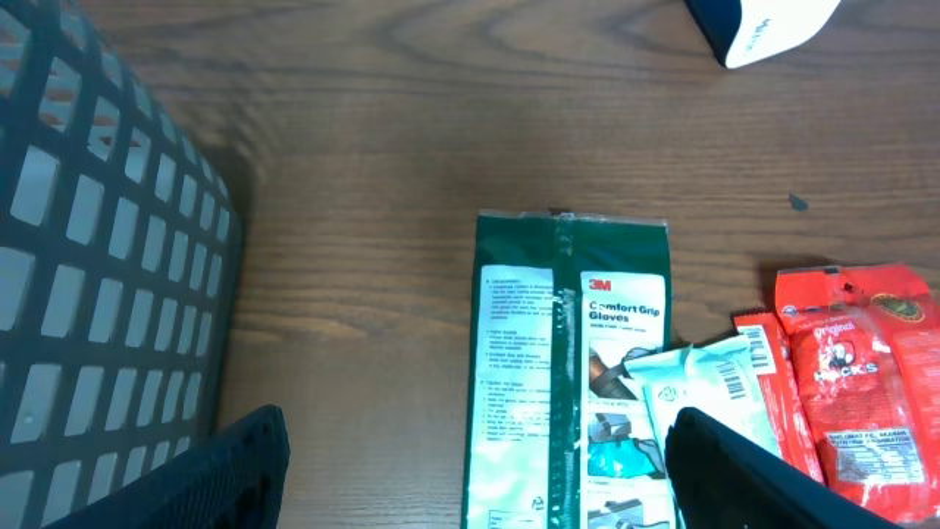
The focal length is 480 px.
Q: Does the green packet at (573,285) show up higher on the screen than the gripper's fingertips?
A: yes
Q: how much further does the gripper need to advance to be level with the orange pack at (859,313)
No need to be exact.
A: approximately 190 millimeters
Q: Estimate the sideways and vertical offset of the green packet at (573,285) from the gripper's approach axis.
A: 70 millimeters right / 87 millimeters down
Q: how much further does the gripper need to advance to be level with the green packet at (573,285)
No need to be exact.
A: approximately 222 millimeters
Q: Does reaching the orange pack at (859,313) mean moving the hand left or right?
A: right
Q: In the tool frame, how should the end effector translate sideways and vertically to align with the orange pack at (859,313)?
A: 250 millimeters right / 90 millimeters down
